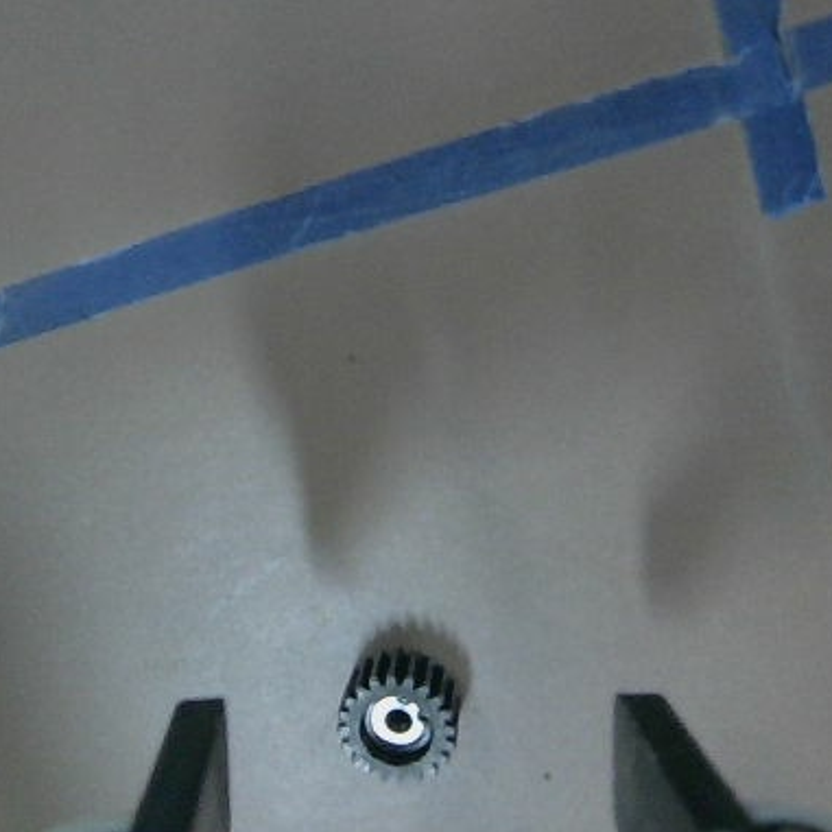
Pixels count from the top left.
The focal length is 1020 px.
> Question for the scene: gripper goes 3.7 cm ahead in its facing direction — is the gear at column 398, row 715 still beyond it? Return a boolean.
False
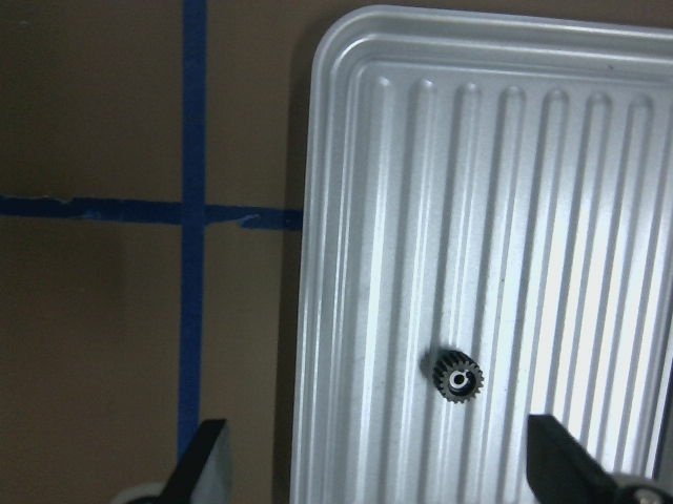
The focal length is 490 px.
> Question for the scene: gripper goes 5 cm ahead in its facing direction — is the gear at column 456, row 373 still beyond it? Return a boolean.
True
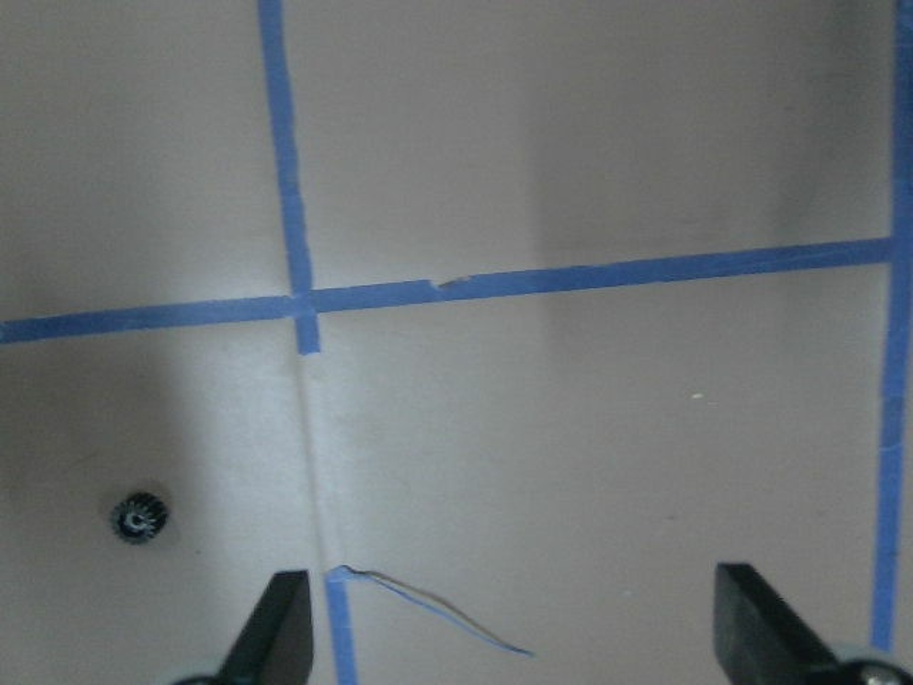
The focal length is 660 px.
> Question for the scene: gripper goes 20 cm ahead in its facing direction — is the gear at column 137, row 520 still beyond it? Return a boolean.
False
